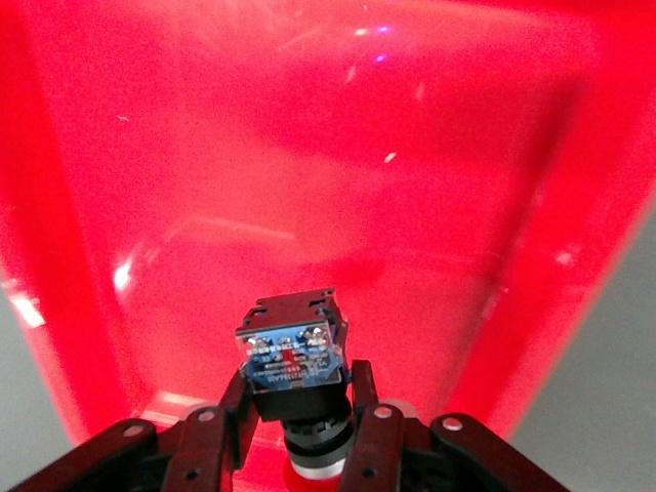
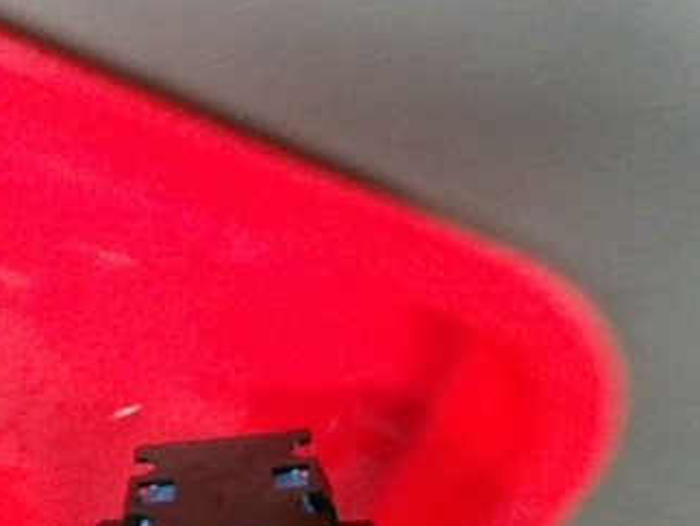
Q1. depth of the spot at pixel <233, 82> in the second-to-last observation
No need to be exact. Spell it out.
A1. fifteen centimetres

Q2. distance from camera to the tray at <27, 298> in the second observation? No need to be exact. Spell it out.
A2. eighteen centimetres

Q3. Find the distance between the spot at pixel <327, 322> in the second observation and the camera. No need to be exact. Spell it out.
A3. eighteen centimetres

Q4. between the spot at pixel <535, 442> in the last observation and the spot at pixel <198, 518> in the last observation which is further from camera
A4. the spot at pixel <535, 442> in the last observation

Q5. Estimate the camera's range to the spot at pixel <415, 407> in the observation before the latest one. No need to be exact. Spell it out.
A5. twenty-four centimetres

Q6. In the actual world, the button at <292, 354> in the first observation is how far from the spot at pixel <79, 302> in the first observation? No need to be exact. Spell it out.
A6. sixteen centimetres

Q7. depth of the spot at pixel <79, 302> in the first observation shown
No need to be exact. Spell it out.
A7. twenty-two centimetres

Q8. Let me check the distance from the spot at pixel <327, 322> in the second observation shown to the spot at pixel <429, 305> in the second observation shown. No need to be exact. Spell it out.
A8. two centimetres

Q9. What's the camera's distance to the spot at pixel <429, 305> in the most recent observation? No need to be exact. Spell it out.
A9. seventeen centimetres

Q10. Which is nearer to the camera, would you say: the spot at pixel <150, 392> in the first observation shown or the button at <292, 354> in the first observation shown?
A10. the button at <292, 354> in the first observation shown

